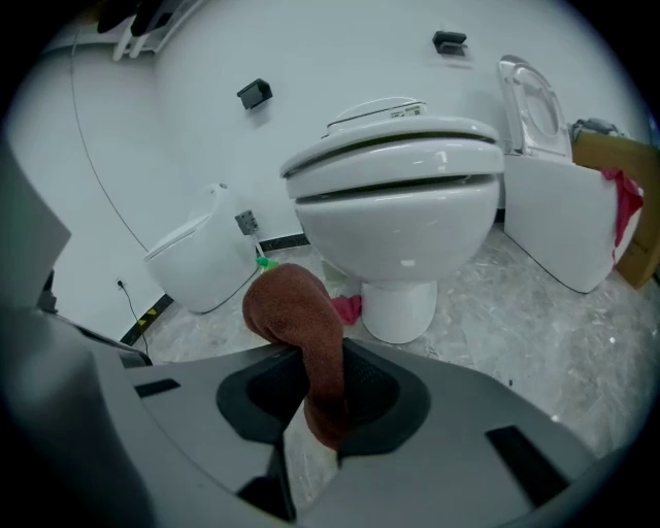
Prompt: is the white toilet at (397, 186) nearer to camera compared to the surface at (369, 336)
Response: Yes

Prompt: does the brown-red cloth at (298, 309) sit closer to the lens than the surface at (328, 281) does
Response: Yes

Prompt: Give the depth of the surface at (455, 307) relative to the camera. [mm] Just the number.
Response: 396

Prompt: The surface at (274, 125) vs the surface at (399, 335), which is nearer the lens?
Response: surface at (399, 335)

